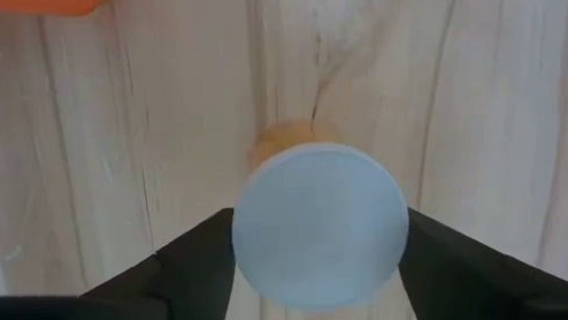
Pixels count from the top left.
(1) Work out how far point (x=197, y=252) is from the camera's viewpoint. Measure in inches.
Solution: It's 2.9in away.
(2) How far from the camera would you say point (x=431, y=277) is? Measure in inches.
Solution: Roughly 3.3in from the viewpoint.
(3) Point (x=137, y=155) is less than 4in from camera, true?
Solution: no
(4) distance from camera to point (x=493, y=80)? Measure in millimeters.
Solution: It's about 155mm away.
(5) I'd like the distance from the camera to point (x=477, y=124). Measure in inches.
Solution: Estimated at 6.3in.
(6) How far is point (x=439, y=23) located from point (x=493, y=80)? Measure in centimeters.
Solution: Around 3.4cm.
